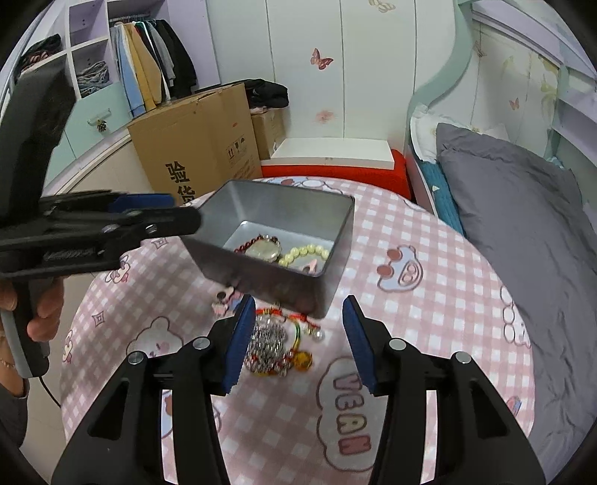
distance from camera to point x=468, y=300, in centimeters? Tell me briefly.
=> Point x=468, y=300 is at a depth of 18.2 cm.
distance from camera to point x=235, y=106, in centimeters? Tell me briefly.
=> Point x=235, y=106 is at a depth of 77.8 cm.
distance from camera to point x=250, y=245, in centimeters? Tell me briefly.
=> Point x=250, y=245 is at a depth of 25.4 cm.
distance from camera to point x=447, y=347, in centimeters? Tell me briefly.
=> Point x=447, y=347 is at a depth of 15.5 cm.
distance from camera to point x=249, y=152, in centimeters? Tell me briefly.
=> Point x=249, y=152 is at a depth of 95.3 cm.
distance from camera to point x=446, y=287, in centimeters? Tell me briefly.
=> Point x=446, y=287 is at a depth of 19.8 cm.
